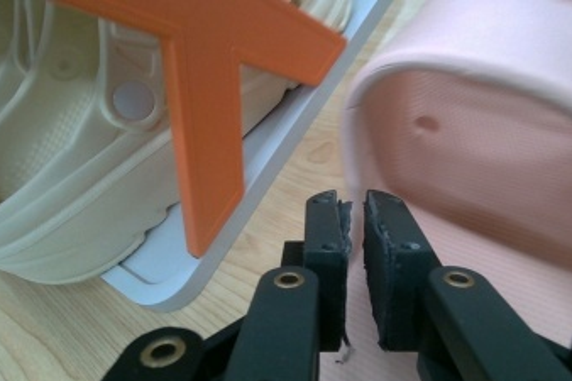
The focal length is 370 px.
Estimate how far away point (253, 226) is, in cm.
18.3
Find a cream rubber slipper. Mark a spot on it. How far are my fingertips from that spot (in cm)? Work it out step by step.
Where the fingertips would meet: pixel (351, 224), depth: about 11.2 cm
Cream rubber slipper: pixel (70, 173), depth: about 14.7 cm
Ahead = object depth - fingertip depth = 14.7 - 11.2 = 3.5 cm
Right of the fingertips: about -11.1 cm
Down from the fingertips: about -1.8 cm
Straight-line distance = sqrt(ahead^2 + right^2 + down^2) = sqrt(3.5^2 + (-11.1)^2 + (-1.8)^2) = 11.8 cm
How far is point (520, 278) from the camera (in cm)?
13.3
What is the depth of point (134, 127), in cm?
15.4
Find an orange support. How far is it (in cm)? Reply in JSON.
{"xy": [219, 34], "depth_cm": 13.5}
